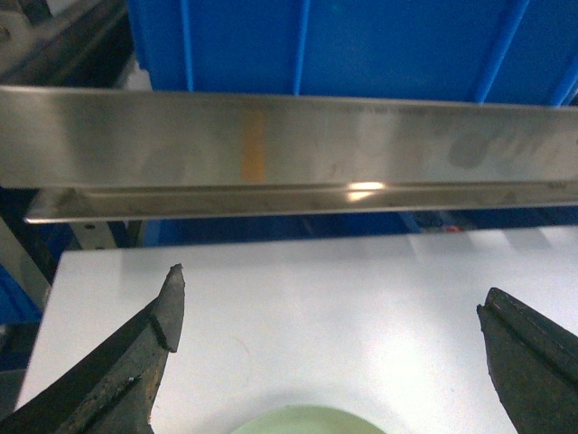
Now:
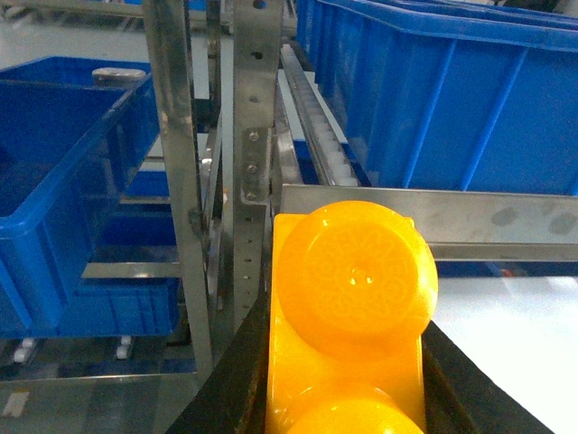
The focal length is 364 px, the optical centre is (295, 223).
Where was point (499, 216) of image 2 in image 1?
[368, 140]
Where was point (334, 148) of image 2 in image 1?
hidden
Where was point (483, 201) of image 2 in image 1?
[334, 112]
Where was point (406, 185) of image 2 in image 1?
[191, 85]
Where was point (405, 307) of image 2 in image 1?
moved
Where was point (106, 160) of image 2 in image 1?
out of view
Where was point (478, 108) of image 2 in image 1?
out of view
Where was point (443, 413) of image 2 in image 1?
on the gripper
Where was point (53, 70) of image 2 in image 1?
out of view
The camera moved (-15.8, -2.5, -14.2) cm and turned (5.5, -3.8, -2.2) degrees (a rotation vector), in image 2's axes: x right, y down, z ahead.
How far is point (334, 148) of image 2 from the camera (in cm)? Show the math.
Match in image 1: hidden, so can't triangulate
Depth by eye ~ 49.3 cm
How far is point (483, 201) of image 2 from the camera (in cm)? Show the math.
Match in image 1: (334, 112)
Lens distortion: small
Corrected for the turn = (334, 112) rotated by (-5.5, 3.8, 2.2) degrees = (361, 150)
Disparity in x = 361 - 483 = -122 px
Pixels from centre = 361 - 295 = 66 px
Depth = (focal length * move right - pixels from centre * move ahead) / disparity = (364 * (-15.8) - 66 * (-14.2)) / (-122) = (-5751.2 - (-937.2)) / (-122) = -4814 / (-122) = 39.5 cm
